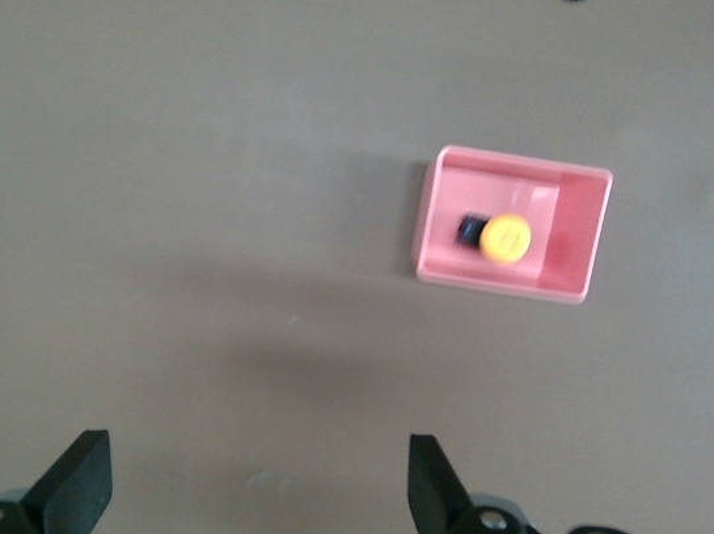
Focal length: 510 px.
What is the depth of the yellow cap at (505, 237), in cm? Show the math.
Actual size ~ 4.0 cm
Edges: (505, 213), (505, 263)
Apparent size = 263 - 213 = 50 px
Depth = focal length * actual size / apparent size = 510 * 4.0 / 50 = 40.8 cm
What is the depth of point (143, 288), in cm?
50.1
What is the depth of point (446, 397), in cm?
51.0
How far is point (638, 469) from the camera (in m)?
0.516
